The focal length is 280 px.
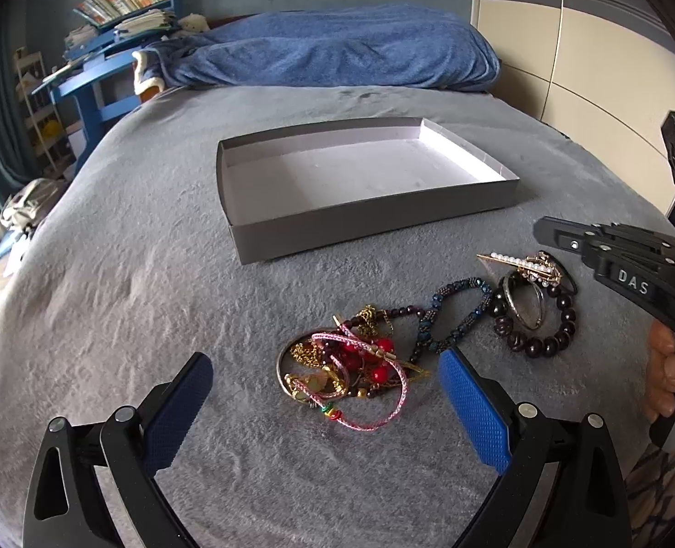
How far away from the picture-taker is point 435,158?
0.336m

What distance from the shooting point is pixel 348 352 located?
147 millimetres

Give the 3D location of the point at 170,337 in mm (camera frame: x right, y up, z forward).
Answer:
(-106, -41, 154)

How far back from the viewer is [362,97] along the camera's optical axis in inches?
22.76

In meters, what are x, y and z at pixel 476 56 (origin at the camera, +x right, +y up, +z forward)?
(0.531, 0.807, 0.722)

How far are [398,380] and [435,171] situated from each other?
260 mm

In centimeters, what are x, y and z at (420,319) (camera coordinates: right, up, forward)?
(5.1, -2.8, 16.6)

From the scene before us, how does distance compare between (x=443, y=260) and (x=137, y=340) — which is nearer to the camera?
(x=137, y=340)

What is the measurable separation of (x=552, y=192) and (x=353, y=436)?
42.1 centimetres

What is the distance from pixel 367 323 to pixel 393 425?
6.2 centimetres

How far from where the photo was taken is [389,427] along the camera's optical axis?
12.4 centimetres

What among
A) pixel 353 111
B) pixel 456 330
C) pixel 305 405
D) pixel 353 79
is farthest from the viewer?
pixel 353 79

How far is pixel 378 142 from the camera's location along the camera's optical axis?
0.360 metres

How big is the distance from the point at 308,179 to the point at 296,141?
79 mm

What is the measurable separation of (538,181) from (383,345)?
387 mm

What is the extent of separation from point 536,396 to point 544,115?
1678 mm

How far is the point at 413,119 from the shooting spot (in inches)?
14.07

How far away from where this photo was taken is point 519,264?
0.187m

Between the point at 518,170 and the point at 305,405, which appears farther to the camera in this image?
the point at 518,170

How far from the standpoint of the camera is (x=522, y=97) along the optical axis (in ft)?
3.788

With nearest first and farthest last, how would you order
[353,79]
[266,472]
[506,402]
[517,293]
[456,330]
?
[506,402] → [266,472] → [456,330] → [517,293] → [353,79]

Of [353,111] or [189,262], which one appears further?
[353,111]

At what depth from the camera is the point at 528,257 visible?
20.2cm
